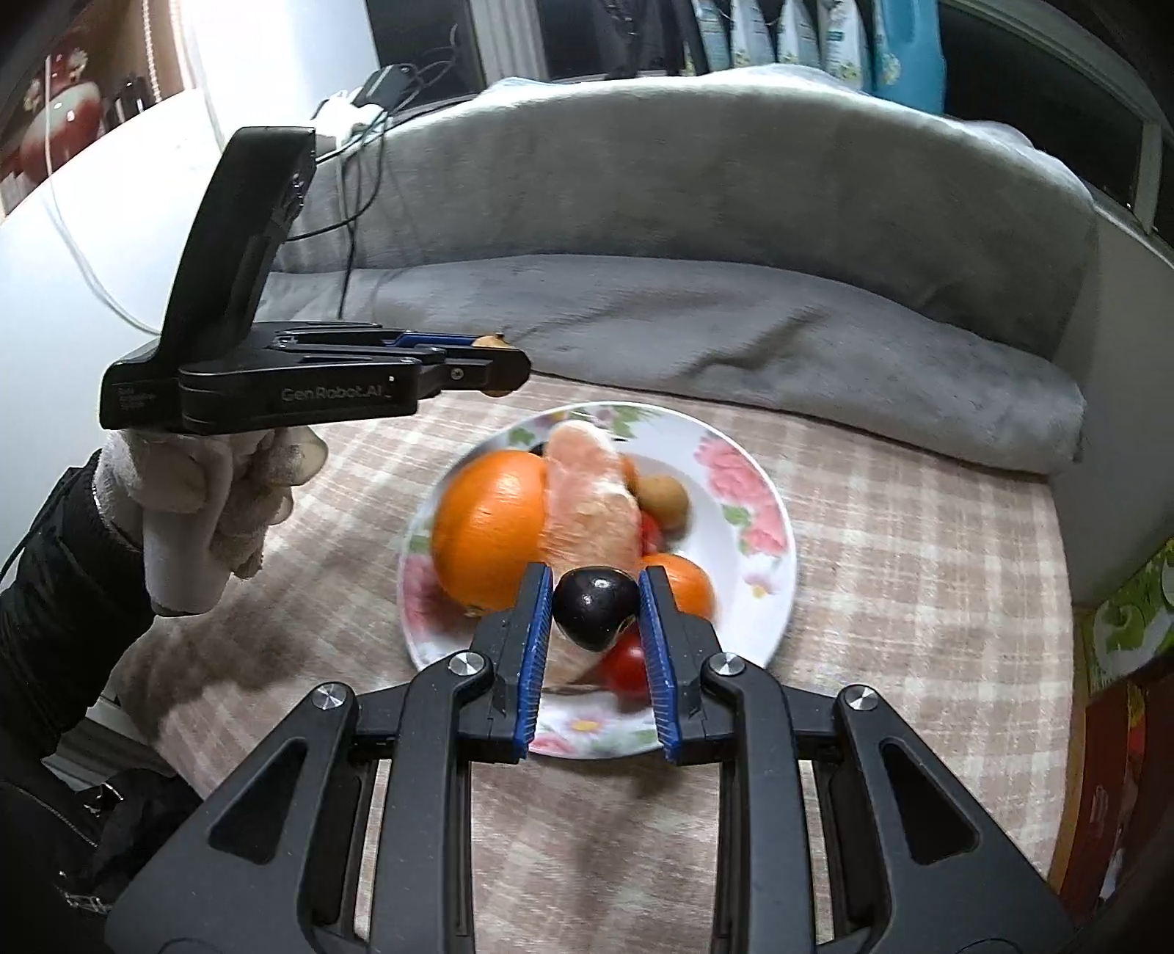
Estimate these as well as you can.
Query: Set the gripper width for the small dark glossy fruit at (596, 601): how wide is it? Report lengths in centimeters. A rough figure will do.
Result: 2 centimeters
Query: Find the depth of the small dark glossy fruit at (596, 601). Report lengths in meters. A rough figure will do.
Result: 0.12 meters
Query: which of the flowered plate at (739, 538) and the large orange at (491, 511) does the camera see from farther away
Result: the flowered plate
